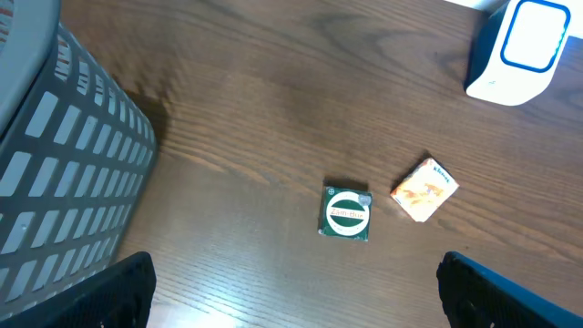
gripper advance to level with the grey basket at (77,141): 12.1 cm
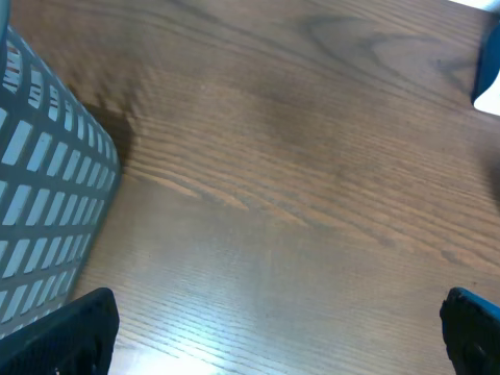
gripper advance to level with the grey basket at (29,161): 12.1 cm
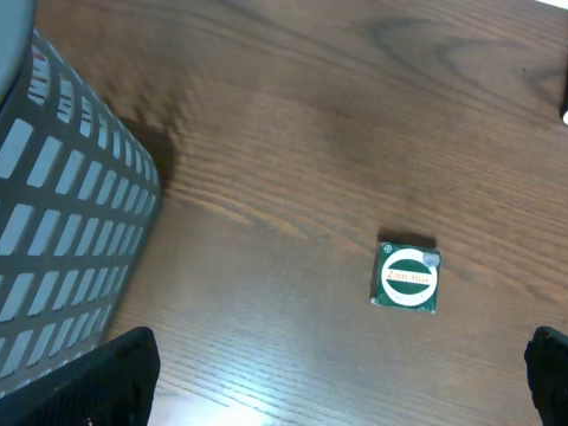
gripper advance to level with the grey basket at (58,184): 12.1 cm
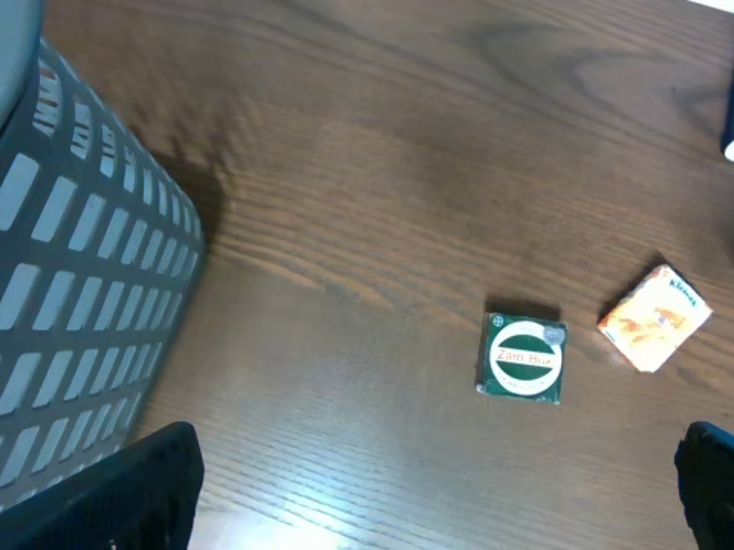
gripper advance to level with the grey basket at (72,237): 12.1 cm
